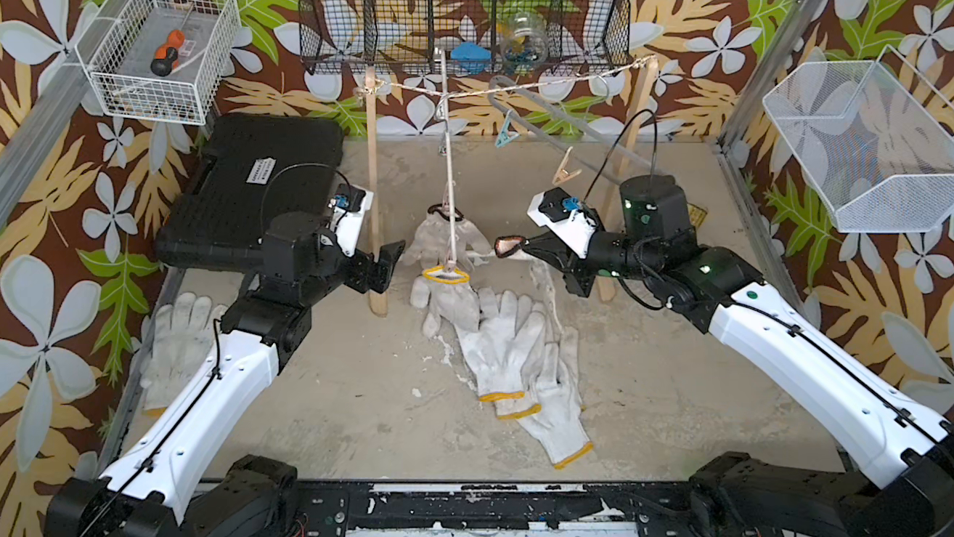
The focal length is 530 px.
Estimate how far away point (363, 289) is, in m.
0.730
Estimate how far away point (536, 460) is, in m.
0.811
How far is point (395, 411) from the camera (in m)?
0.854
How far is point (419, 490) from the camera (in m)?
0.788
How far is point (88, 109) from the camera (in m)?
0.810
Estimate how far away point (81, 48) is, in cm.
77.9
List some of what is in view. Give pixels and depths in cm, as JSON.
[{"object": "white mesh basket", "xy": [882, 149], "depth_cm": 82.7}, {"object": "blue object in basket", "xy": [468, 56], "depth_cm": 95.9}, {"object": "white wire basket", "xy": [161, 47], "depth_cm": 81.7}, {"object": "black wire basket", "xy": [409, 14], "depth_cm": 100.7}, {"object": "black plastic tool case", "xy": [233, 203], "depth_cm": 103.4}, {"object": "orange black screwdriver", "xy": [167, 57], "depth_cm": 81.1}]
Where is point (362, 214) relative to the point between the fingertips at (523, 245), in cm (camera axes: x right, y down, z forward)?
-21.9, -4.6, -4.0
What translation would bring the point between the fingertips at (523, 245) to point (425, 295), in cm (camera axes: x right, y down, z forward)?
-14.3, 10.0, 15.7
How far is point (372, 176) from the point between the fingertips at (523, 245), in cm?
24.8
